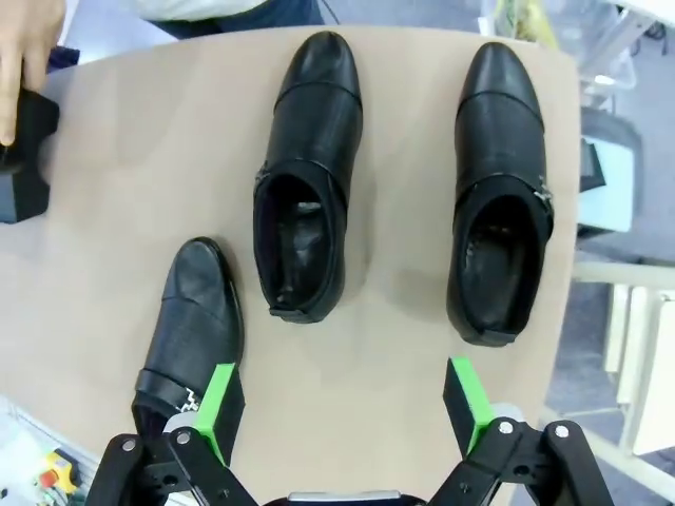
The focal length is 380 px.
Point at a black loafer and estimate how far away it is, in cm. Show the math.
Pixel: (301, 220)
Opposite edges: (259, 171), (349, 181)
Size in the image = sqrt((349 - 259)^2 + (181 - 171)^2) = 91 px
True size ≈ 7.2 cm
Distance = focal length * true size / size in the image = 380 * 7.2 / 91 = 30.1 cm
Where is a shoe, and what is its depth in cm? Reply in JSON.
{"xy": [197, 336], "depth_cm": 35.2}
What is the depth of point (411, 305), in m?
0.357
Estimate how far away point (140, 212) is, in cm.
40.8
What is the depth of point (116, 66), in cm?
40.4
